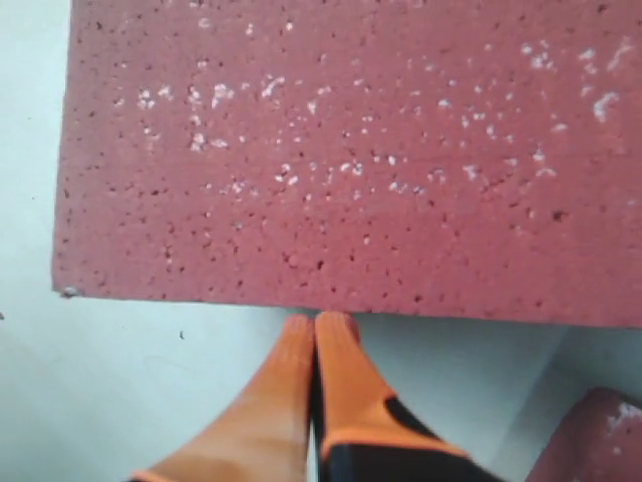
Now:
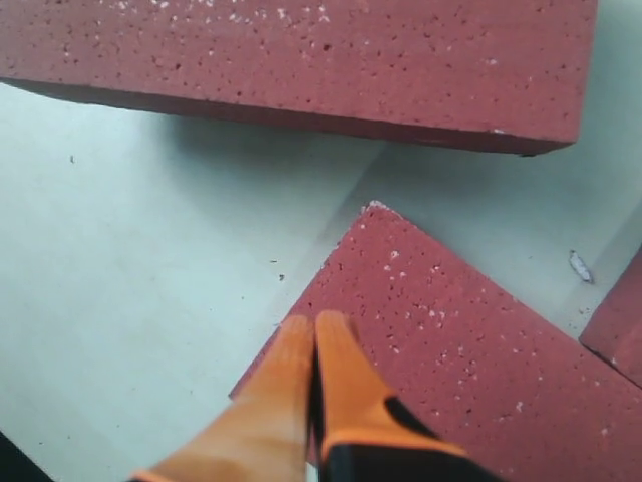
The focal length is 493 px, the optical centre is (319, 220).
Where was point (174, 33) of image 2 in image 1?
[310, 218]
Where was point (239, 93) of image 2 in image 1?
[418, 299]
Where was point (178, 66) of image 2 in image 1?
[320, 265]
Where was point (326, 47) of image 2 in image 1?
[557, 216]
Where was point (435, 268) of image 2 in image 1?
out of view
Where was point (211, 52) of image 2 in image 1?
[367, 240]
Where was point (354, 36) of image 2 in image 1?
[605, 193]
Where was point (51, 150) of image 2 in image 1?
[158, 325]
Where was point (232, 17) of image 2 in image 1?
[393, 187]
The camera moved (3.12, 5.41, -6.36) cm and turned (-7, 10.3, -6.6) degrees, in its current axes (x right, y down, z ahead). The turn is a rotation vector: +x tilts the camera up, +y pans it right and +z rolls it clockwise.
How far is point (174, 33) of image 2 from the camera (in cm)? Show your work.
In image 1: (310, 218)
Lens distortion: small
Corrected for the turn = (310, 218) rotated by (7, -10.3, 6.6) degrees = (224, 150)
Shift in y = 150 - 33 = 117 px
Pixels from centre = 150 - 220 = -70 px
Depth = (focal length · move down - pixels from centre · move ahead) / shift = (493 · 5.41 - (-70) · (-6.36)) / 117 = (2667.13 - 445.2) / 117 = 2221.93 / 117 = 19.0 cm
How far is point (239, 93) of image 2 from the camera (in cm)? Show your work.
In image 1: (418, 299)
Lens distortion: small
Corrected for the turn = (418, 299) rotated by (7, -10.3, 6.6) degrees = (322, 243)
Shift in y = 243 - 93 = 150 px
Pixels from centre = 243 - 220 = 23 px
Depth = (focal length · move down - pixels from centre · move ahead) / shift = (493 · 5.41 - 23 · (-6.36)) / 150 = (2667.13 - (-146.28)) / 150 = 2813.41 / 150 = 18.8 cm
